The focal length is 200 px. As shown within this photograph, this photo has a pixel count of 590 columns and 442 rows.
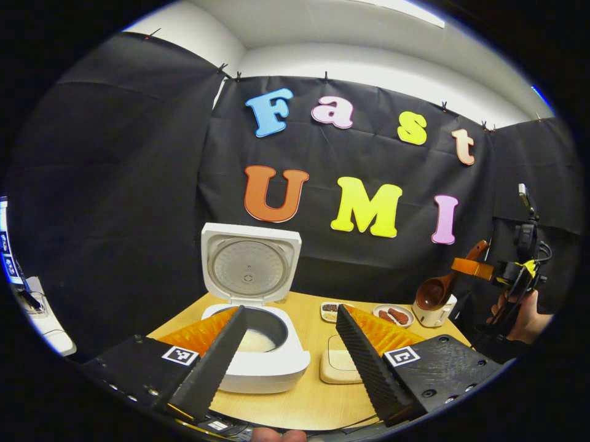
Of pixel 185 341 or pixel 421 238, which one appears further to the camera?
pixel 421 238

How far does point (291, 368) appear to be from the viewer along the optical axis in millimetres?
249

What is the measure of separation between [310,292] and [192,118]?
1145mm

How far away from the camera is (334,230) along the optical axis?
0.894 meters

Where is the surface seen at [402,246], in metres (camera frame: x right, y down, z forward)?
(0.528, 0.142, 0.856)

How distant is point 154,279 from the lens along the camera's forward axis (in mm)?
673

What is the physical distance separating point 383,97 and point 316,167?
629 millimetres

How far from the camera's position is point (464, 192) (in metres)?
0.746

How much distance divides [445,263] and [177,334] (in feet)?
3.708

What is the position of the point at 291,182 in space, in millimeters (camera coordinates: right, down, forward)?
(-16, -205, 905)

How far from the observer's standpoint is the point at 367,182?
85.9 centimetres

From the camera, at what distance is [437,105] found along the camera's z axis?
0.737 m

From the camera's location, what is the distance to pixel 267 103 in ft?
2.872

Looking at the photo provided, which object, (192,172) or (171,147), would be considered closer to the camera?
(171,147)

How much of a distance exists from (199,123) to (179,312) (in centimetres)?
111.0

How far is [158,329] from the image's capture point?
14.52 inches

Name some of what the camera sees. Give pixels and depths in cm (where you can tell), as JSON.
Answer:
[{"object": "brown wooden spoon", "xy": [436, 289]}, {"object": "wooden table", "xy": [300, 399]}, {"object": "white chopstick holder", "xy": [436, 315], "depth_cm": 50.5}, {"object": "white rice cooker", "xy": [270, 368], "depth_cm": 24.4}, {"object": "beige square dish", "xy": [340, 365], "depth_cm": 31.1}]
